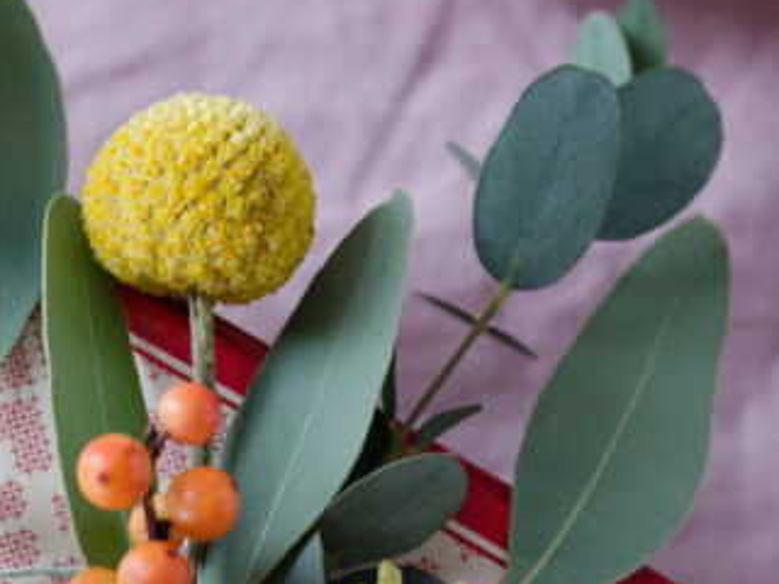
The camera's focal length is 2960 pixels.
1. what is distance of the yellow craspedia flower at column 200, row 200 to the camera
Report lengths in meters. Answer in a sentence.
Relative to the camera, the yellow craspedia flower at column 200, row 200 sits at a depth of 0.349 meters.
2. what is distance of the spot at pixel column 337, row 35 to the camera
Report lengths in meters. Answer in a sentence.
Relative to the camera, the spot at pixel column 337, row 35 sits at a depth of 0.481 meters.
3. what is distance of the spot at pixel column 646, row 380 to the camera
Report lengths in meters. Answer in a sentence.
Relative to the camera, the spot at pixel column 646, row 380 sits at a depth of 0.373 meters.
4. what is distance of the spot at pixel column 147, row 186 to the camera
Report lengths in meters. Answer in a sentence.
Relative to the camera, the spot at pixel column 147, row 186 sits at a depth of 0.351 meters.
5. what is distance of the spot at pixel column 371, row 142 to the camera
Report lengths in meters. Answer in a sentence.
Relative to the camera, the spot at pixel column 371, row 142 sits at a depth of 0.479 meters.
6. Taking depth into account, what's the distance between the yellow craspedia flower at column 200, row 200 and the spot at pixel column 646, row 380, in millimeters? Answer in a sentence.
The yellow craspedia flower at column 200, row 200 and the spot at pixel column 646, row 380 sit about 64 millimeters from each other.
